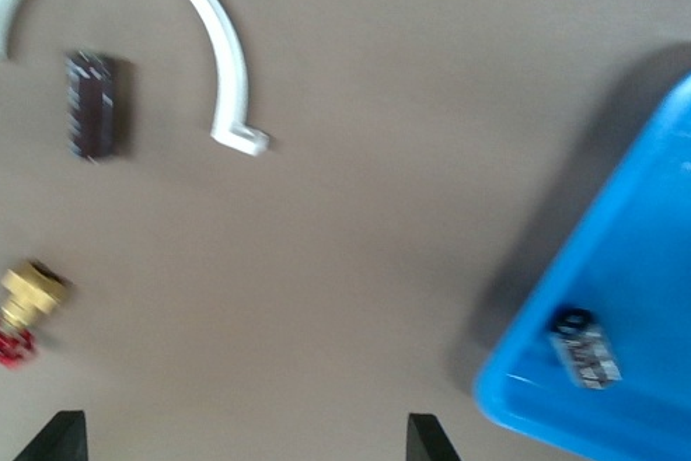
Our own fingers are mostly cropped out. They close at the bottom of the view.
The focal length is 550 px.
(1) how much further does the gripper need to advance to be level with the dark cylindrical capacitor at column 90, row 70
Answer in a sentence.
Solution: The forward offset of the dark cylindrical capacitor at column 90, row 70 from the gripper's fingertips along the gripper's pointing direction is 16.7 centimeters.
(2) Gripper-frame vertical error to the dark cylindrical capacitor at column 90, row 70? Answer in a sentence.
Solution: The up/down offset of the dark cylindrical capacitor at column 90, row 70 from the tool axis, in the gripper frame, is 14.6 centimeters up.
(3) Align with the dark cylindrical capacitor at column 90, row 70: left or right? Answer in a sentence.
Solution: With the gripper as reference, the dark cylindrical capacitor at column 90, row 70 sits to the left.
